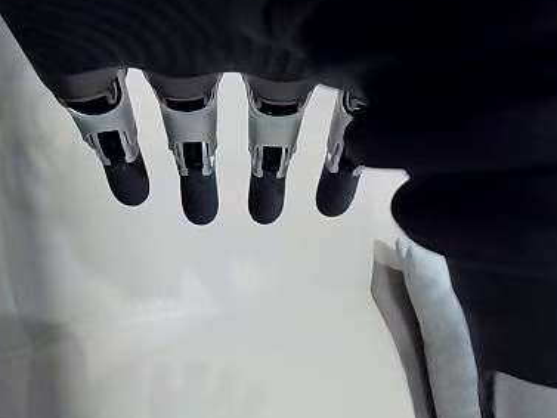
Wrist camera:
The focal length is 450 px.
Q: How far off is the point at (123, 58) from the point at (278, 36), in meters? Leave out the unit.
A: 0.034
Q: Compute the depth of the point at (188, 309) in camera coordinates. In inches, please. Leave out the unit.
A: 13.7
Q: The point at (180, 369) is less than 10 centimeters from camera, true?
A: No
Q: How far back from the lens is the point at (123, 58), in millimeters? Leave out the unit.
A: 91
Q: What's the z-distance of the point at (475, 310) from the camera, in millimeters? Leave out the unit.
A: 68
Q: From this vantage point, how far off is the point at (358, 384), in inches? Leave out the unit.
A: 16.4
